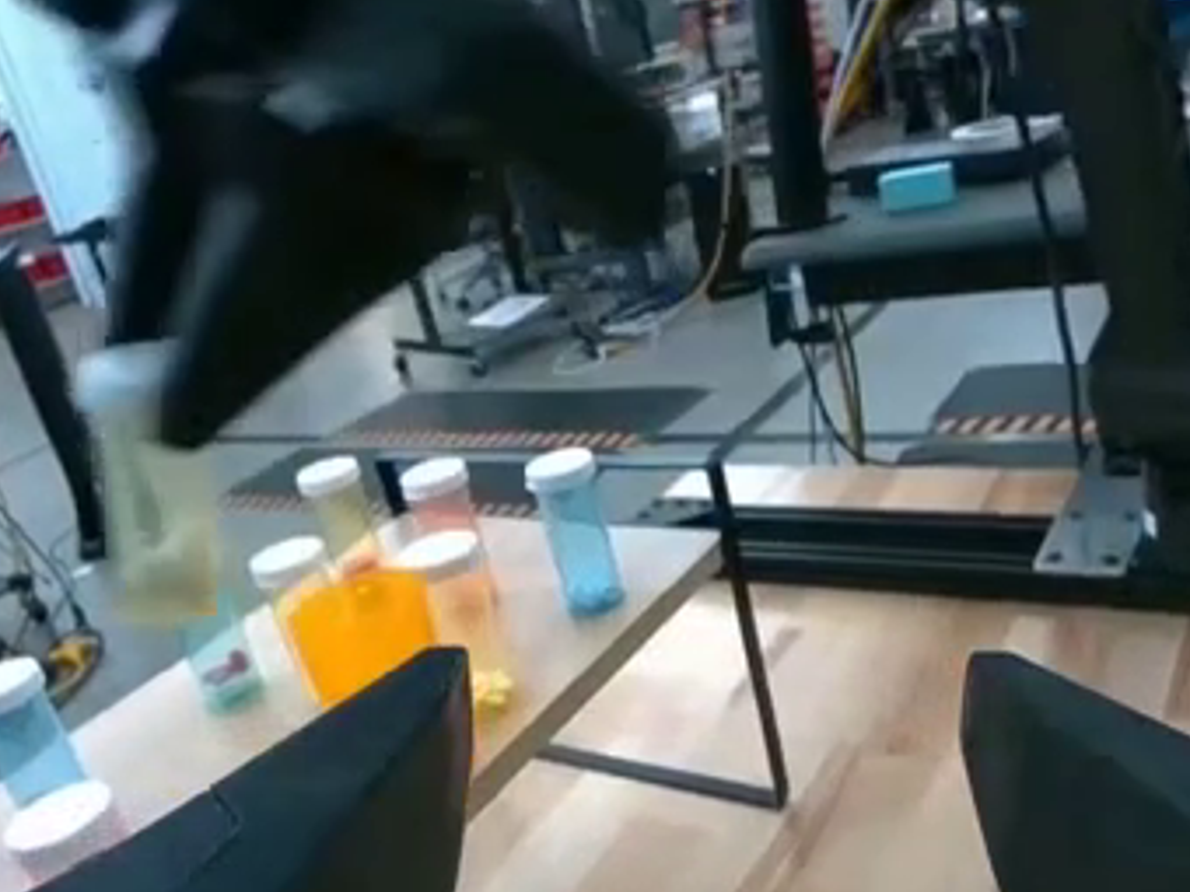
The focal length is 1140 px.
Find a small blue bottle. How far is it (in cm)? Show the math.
Pixel: (558, 473)
Edge pixels: (554, 452), (605, 609)
Apparent size = sqrt((605 - 554)^2 + (609 - 452)^2) = 165 px
Real size: about 6.4 cm
Depth = focal length * real size / apparent size = 1140 * 6.4 / 165 = 44.2 cm
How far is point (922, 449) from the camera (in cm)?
281.8
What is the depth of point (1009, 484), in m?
0.769
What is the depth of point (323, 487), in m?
0.485
